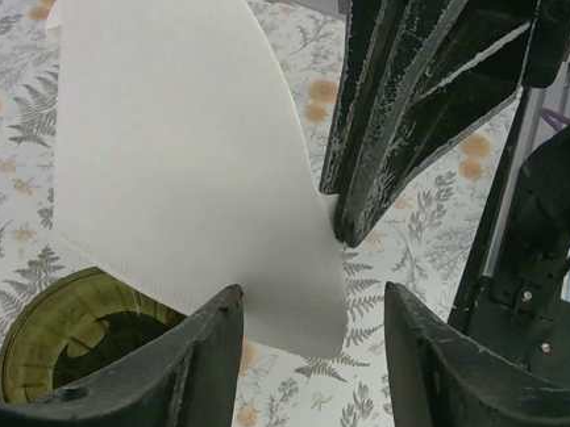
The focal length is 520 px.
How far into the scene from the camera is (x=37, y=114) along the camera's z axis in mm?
630

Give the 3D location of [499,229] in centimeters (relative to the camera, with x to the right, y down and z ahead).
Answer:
(24.1, 1.8, 56.4)

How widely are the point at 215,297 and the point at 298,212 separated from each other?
3.2 centimetres

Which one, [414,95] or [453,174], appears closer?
[414,95]

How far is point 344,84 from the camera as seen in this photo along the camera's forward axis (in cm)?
12.4

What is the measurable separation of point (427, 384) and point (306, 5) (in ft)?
2.498

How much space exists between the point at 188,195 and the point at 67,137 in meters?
0.035

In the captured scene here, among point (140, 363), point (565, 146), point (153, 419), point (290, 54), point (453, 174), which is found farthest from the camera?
point (290, 54)

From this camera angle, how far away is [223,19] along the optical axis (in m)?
0.117

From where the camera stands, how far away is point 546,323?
0.501 m

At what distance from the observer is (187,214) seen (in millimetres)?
141

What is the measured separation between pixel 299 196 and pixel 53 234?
1.587ft

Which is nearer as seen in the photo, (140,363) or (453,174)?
(140,363)

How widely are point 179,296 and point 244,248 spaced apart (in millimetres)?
30

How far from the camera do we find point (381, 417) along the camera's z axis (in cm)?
45.8

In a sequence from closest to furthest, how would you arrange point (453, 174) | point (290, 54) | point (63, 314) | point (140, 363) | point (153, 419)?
point (153, 419)
point (140, 363)
point (63, 314)
point (453, 174)
point (290, 54)

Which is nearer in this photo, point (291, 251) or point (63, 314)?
point (291, 251)

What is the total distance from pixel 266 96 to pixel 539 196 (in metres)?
0.431

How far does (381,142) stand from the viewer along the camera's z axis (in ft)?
0.397

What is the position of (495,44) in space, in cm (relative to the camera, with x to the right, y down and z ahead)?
(5.6, -4.5, 13.6)

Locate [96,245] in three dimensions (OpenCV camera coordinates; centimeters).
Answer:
(-5.5, 0.9, 15.4)

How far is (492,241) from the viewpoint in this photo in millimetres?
556

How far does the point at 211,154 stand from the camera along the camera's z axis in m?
0.131
